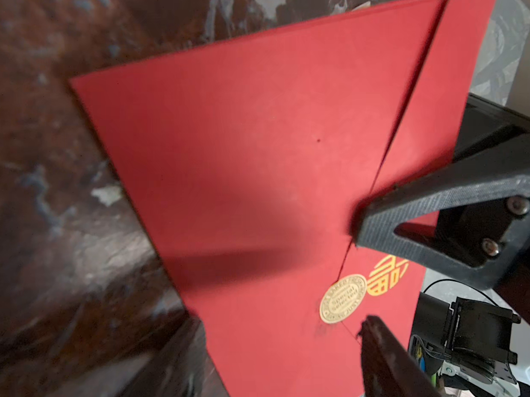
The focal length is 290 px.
**Give me the fingertip distance to the red envelope.
(A) 3.2 cm (B) 6.3 cm (C) 12.4 cm**
B

**Forward gap along the approach axis between gripper tips and the gold seal @ x=345, y=295?
(A) 1.6 cm (B) 2.7 cm**
B

**what sideways move puts the gripper in line with the gold seal @ x=345, y=295?
(A) right 2.8 cm (B) left 2.8 cm**
A

